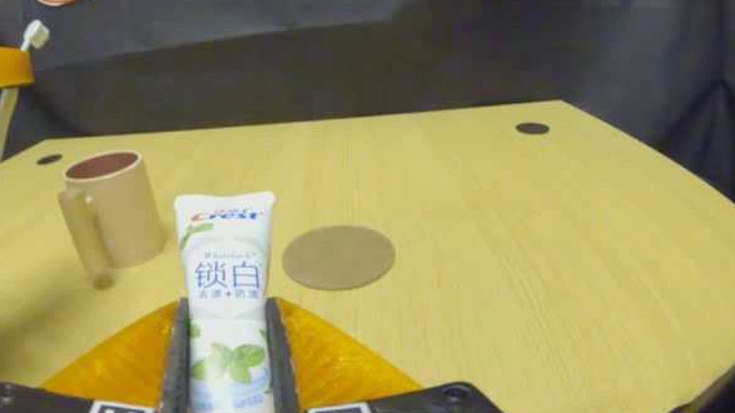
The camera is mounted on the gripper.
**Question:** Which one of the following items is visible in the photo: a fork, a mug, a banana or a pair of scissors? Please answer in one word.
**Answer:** Mug

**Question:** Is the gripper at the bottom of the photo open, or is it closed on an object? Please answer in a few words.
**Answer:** Closed on an object

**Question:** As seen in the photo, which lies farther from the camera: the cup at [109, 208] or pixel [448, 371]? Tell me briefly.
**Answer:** My answer is the cup at [109, 208].

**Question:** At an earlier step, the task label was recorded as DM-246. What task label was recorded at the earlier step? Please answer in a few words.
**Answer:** DM-246

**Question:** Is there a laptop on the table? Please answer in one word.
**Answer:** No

